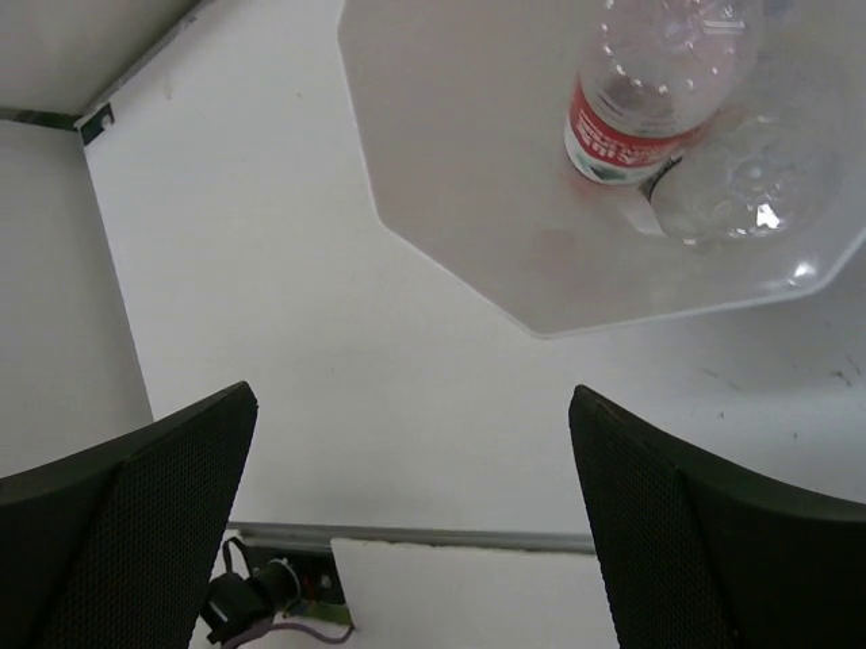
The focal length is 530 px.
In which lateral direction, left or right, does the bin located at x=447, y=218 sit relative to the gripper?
Right, as far as I can tell.

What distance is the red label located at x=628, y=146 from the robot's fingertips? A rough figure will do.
17cm away.

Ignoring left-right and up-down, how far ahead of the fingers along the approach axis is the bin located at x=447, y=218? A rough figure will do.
12cm along the approach axis.

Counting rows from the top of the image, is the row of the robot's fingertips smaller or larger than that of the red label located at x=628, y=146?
The row number is larger for the robot's fingertips.

